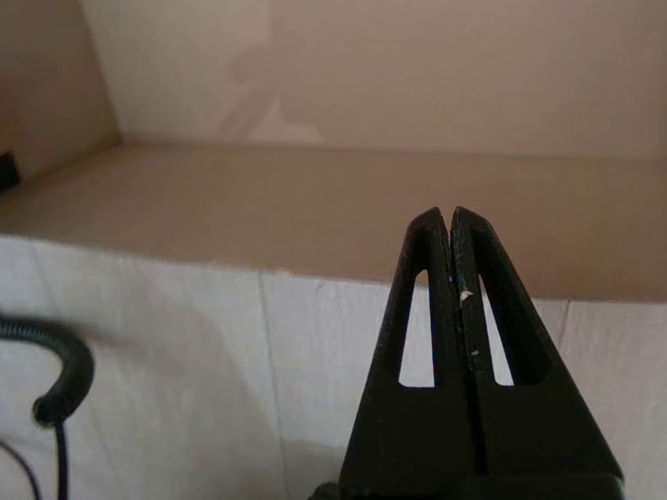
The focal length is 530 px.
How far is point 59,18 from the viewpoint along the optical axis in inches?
11.40

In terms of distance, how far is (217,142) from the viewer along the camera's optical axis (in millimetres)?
315

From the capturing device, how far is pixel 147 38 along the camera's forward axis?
30.1cm

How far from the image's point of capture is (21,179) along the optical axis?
27.0 centimetres

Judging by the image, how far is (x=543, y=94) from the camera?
241mm

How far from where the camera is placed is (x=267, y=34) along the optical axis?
0.277 metres

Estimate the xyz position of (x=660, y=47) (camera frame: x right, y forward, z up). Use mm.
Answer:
(144, 213, 90)

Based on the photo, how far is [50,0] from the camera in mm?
285

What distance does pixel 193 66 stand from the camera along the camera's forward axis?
0.299 m

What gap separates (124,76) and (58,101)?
1.62 inches

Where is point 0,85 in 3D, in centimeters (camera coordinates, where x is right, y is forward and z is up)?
(-15.0, 25.9, 7.5)

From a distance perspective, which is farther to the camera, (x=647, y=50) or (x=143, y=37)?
(x=143, y=37)

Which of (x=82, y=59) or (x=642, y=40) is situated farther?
(x=82, y=59)

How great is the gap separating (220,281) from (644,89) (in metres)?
0.282

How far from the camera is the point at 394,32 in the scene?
25.4 centimetres

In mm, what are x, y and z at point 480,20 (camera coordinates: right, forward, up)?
(69, 237, 107)

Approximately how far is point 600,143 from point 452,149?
0.073 m

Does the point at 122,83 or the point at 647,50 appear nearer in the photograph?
the point at 647,50

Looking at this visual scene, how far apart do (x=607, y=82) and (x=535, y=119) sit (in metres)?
0.036

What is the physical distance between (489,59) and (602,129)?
0.064m

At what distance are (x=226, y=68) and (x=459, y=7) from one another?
0.129m
